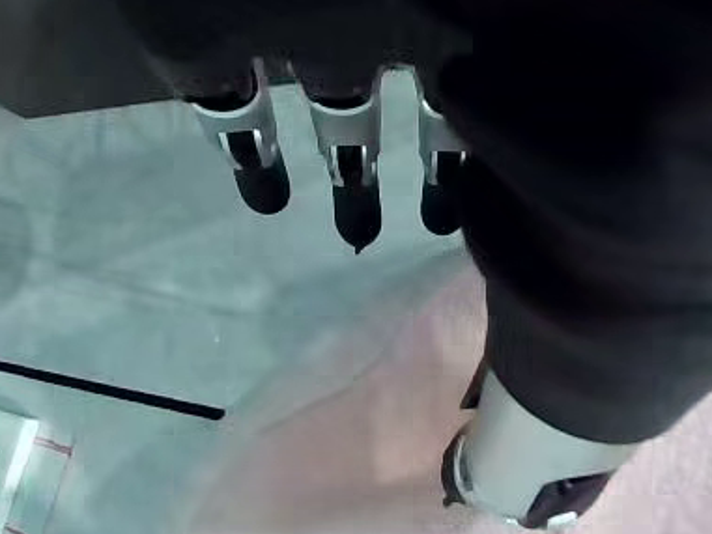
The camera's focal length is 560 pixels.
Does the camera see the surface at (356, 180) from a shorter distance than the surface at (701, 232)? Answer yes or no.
No.

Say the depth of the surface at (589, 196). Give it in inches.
2.3 inches.

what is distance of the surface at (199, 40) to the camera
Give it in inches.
2.6 inches.

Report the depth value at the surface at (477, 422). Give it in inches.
5.7 inches.

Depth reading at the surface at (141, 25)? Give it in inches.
2.7 inches.

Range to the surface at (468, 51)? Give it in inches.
2.3 inches.

